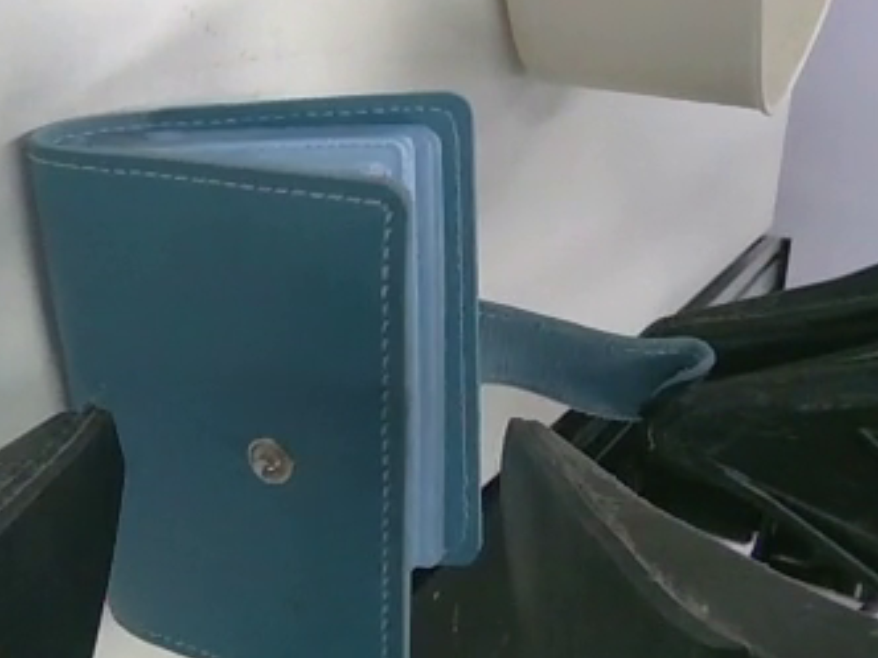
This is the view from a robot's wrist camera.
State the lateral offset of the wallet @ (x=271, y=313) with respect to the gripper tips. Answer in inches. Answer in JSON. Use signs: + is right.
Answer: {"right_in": -0.2}
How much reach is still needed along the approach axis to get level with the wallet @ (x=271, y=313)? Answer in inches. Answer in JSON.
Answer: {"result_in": 0.9}
